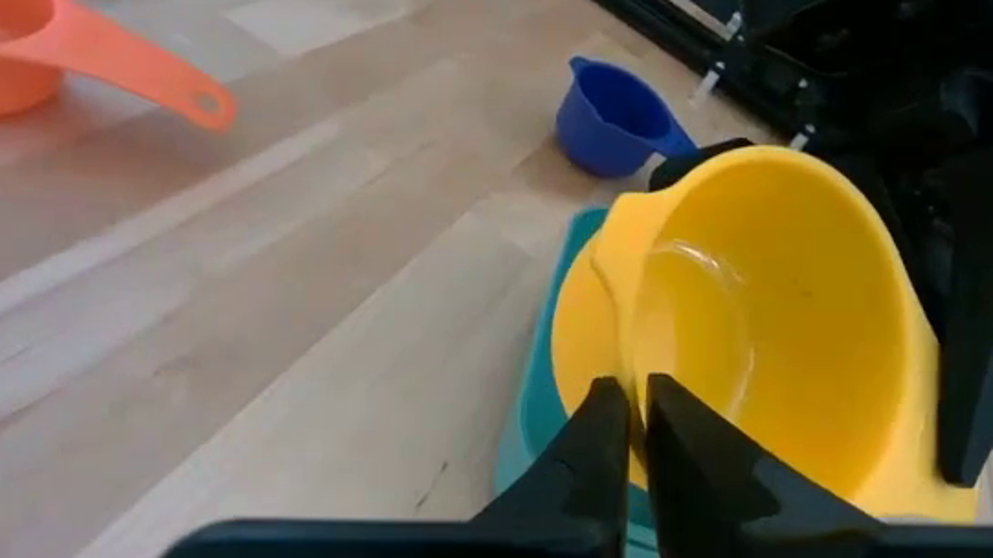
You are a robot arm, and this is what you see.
Input: Tell me how much farther the gripper must advance to line up with the blue cup at (597,140). No need to be exact. Spell it out.
Output: two hundred seventy-five millimetres
Input: Relative to the gripper's current aim, how far over and up or down is the orange cup at (50,39)? No need to be exact. Spell it out.
Output: left: two hundred twelve millimetres, then up: seventy-one millimetres
Input: I need the offset from my fingertips to the yellow cup at (736,290) along my own left/right, up/down and forward/back axes. No need to be exact. Spell it out.
Output: right: thirty-one millimetres, then up: five millimetres, then forward: forty-seven millimetres
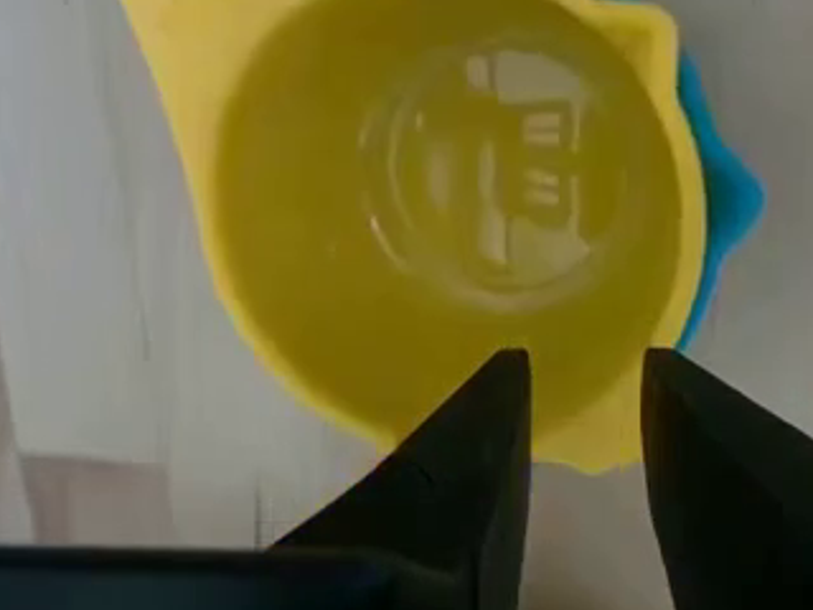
Input: Tell me how much farther the gripper must advance to line up with the yellow cup at (433,130). No need to be exact. Spell it out.
Output: sixty millimetres
Input: Relative to the gripper's current aim, how far over and up or down is the yellow cup at (433,130)? No need to be exact. Spell it out.
Output: left: twenty-four millimetres, then up: twenty millimetres
